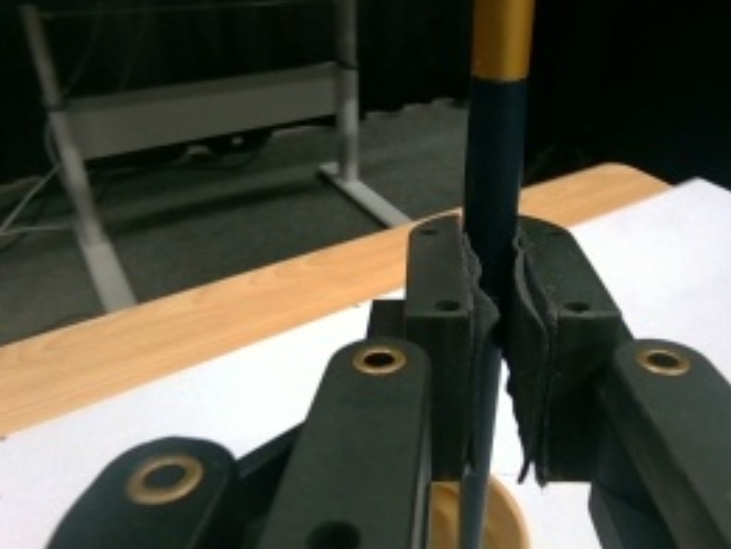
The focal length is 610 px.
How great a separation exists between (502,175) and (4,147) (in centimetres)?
213.2

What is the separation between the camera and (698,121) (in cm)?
108.7

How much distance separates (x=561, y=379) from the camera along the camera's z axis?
0.252 feet

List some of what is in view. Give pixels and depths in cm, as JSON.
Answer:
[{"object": "pencil", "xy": [491, 211], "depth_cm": 8.8}]

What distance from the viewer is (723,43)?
100.9 centimetres

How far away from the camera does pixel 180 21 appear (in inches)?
69.55

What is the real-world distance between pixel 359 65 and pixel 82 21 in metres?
0.990

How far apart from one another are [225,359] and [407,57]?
224.3 cm

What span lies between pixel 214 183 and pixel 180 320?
5.556 feet

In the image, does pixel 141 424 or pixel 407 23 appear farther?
pixel 407 23

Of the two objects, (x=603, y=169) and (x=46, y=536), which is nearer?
(x=46, y=536)

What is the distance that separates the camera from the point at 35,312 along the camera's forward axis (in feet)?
4.931

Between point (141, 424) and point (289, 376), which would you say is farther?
point (289, 376)

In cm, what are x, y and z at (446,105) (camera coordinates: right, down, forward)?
(36.8, -75.5, 271.4)

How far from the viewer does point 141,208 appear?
1.889 meters

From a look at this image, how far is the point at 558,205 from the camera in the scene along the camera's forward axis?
0.555m

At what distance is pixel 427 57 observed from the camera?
2.443m

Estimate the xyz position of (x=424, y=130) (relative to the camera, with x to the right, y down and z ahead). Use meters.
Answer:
(0.242, -0.579, 2.453)
